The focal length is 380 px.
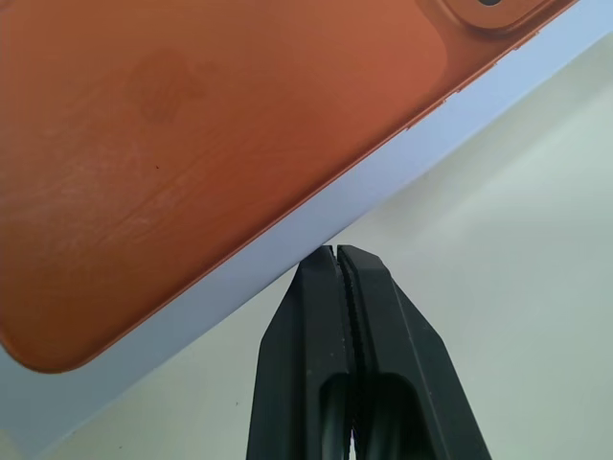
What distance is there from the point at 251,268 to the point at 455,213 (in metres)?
0.081

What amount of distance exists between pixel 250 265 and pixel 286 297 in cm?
1.2

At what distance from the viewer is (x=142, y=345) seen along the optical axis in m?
0.084

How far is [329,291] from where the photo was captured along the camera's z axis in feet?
0.249

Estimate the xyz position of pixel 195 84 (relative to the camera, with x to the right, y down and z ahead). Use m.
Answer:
(-0.029, -0.040, 0.104)

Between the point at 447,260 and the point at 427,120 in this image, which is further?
the point at 447,260

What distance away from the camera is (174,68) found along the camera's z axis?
10.4 cm

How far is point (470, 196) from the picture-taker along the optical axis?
132 mm

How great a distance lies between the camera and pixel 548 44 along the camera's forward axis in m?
0.085

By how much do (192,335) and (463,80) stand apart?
92 mm

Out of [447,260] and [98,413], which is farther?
[447,260]

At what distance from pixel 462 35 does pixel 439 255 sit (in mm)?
67

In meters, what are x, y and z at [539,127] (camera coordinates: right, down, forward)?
(0.086, -0.037, 0.136)

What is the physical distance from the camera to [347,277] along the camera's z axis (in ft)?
0.267

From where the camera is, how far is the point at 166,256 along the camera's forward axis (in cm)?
9.6

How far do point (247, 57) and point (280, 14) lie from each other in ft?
0.048

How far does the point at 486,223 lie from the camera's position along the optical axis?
13.2 centimetres

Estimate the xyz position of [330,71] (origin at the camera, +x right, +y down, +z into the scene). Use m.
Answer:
(0.008, -0.042, 0.101)

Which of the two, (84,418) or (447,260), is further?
(447,260)

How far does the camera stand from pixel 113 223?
9.9 centimetres
